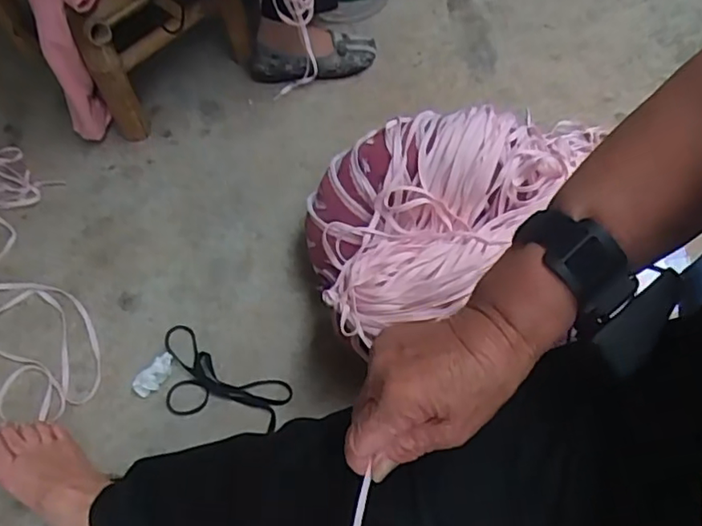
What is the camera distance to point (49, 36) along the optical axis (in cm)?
89.4

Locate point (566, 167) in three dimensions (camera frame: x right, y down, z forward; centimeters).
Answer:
(26.3, -11.7, 71.8)

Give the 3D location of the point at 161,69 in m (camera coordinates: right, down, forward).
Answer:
(-0.335, -0.344, 1.080)

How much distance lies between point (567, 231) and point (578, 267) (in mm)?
20

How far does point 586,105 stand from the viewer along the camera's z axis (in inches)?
42.51

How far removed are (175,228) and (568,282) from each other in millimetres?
746

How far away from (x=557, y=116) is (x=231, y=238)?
618mm

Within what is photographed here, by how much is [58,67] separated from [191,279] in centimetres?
38.7

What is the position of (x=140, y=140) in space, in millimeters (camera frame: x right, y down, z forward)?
(-364, -212, 1056)

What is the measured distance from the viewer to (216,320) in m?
0.857

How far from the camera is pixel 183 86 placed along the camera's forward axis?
110.1cm

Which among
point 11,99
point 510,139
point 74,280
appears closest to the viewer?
point 510,139

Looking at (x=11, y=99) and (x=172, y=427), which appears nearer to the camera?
(x=172, y=427)

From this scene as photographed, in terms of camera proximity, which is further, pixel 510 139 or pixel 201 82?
pixel 201 82

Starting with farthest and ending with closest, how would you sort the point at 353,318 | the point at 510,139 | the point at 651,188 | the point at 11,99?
the point at 11,99
the point at 510,139
the point at 353,318
the point at 651,188

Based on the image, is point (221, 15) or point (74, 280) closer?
point (74, 280)

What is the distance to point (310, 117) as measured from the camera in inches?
41.48

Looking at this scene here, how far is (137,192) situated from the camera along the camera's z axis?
0.983 meters

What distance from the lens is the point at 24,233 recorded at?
0.951 metres

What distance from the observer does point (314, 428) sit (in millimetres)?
457

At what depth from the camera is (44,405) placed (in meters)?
0.810

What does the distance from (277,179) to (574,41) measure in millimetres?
673

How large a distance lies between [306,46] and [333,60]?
68 millimetres
